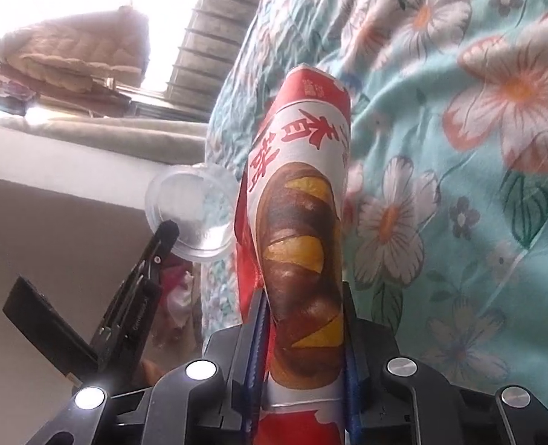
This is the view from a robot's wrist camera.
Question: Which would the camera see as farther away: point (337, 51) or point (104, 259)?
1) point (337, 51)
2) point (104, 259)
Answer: 2)

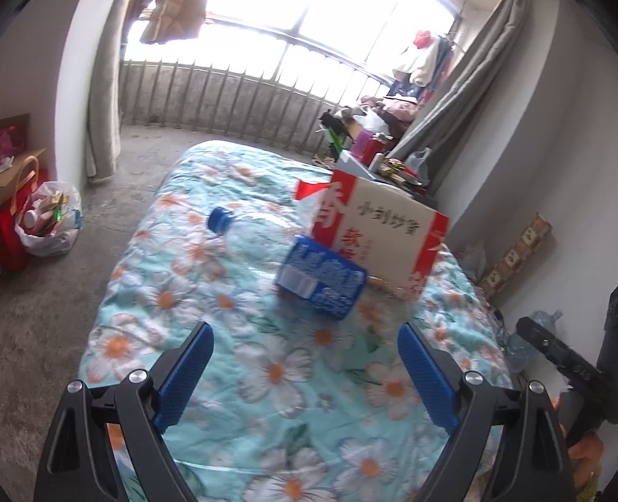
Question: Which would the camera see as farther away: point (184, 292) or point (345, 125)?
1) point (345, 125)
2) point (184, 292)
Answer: 1)

